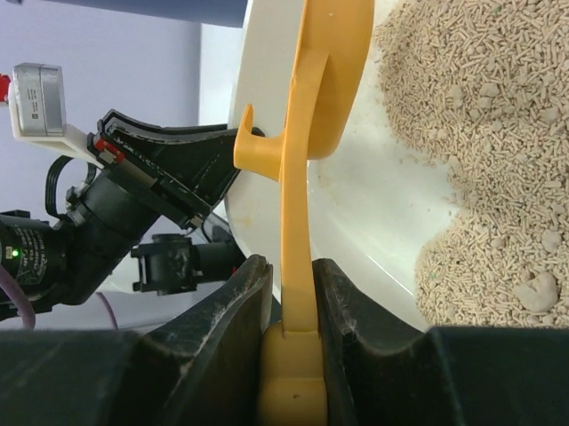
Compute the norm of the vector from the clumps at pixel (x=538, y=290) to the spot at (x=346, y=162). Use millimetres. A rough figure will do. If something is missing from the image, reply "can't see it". Straight line: 194 mm.
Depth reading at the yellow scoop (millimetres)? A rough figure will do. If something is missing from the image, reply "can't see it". Estimated at 160 mm.
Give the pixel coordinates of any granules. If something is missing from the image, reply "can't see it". (x=547, y=106)
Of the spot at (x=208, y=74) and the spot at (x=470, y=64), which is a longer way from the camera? The spot at (x=208, y=74) is more distant.
